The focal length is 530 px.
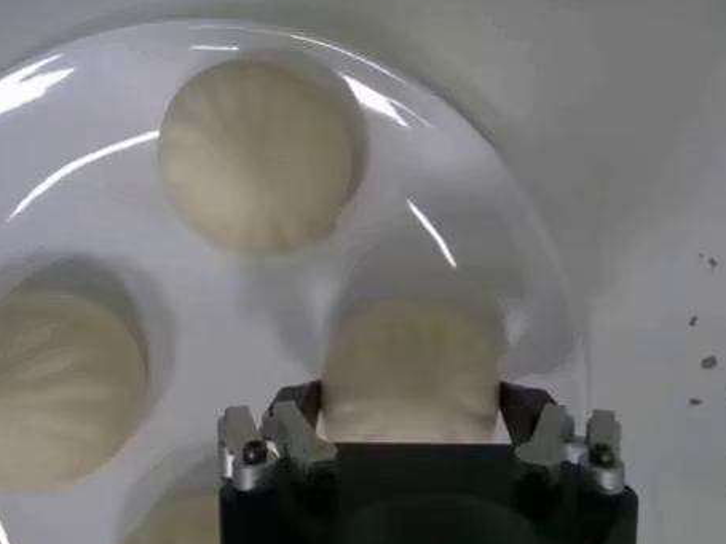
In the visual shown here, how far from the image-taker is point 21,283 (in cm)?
23.6

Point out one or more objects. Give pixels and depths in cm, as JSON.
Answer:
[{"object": "plate", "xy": [61, 136], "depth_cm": 22.9}]

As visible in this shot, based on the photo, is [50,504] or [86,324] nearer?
[86,324]

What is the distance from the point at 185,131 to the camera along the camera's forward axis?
0.690 feet

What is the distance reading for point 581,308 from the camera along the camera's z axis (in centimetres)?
25.0

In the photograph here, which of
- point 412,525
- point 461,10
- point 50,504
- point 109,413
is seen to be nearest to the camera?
point 412,525

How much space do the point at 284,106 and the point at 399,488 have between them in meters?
0.152

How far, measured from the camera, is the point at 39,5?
25.3 centimetres

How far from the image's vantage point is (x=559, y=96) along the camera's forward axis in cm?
25.6

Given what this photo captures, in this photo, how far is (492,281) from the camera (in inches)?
9.40

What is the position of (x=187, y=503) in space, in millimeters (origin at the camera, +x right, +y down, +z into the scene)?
(-75, 99, 229)

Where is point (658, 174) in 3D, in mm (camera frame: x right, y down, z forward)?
(146, -48, 255)

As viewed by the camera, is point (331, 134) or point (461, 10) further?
point (461, 10)

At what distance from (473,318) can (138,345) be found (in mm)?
150

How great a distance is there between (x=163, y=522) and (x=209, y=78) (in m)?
0.185

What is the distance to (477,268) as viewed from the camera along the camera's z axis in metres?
0.240

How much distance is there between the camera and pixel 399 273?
242 mm

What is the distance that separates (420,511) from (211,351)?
13.7 cm
